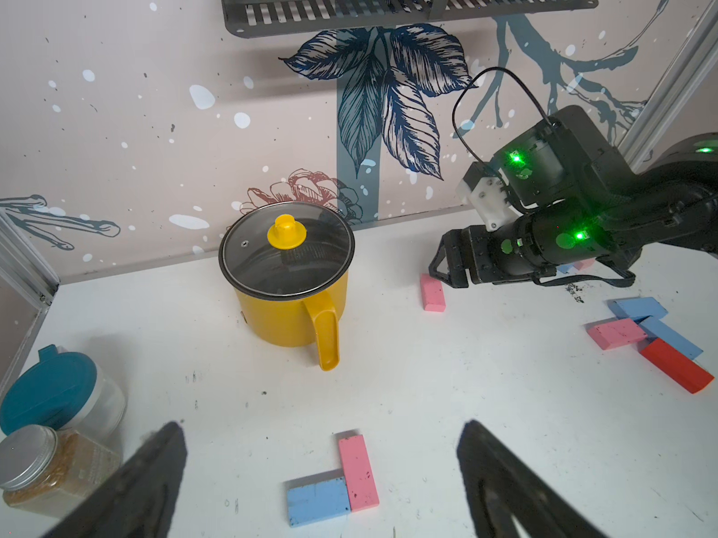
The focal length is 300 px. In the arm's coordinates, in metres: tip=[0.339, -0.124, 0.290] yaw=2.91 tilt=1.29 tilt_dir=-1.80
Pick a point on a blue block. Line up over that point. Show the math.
Blue block: at (317, 501)
Going straight down, the gripper lands: below the image
Error right in the image ≈ -0.006 m
Error up in the image ≈ 0.031 m
Image right, in the arm's axes = (cos(yaw), sin(yaw)) = (cos(2.91), sin(2.91)) = (-0.973, 0.230)
Image up, in the arm's axes = (-sin(yaw), cos(yaw)) = (-0.230, -0.973)
Move = error right × image right + error up × image up = -0.006 × (-0.973, 0.230) + 0.031 × (-0.230, -0.973) = (-0.001, -0.032) m
New position = tip + move = (0.339, -0.124) + (-0.001, -0.032) = (0.338, -0.156) m
Distance to move = √((-0.001)² + (-0.032)²) = 0.032 m
Lined up already (within 0.02 m)? 0.032 ≥ 0.02, so no
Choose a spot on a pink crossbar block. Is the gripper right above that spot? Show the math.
Pink crossbar block: at (353, 449)
Going straight down, the gripper lands: below the image
Error right in the image ≈ 0.032 m
Error up in the image ≈ 0.073 m
Image right, in the arm's axes = (cos(yaw), sin(yaw)) = (cos(2.91), sin(2.91)) = (-0.973, 0.230)
Image up, in the arm's axes = (-sin(yaw), cos(yaw)) = (-0.230, -0.973)
Move = error right × image right + error up × image up = 0.032 × (-0.973, 0.230) + 0.073 × (-0.230, -0.973) = (-0.048, -0.064) m
New position = tip + move = (0.339, -0.124) + (-0.048, -0.064) = (0.291, -0.188) m
Distance to move = √((-0.048)² + (-0.064)²) = 0.080 m
Lined up (within 0.02 m)? 0.080 ≥ 0.02, so no
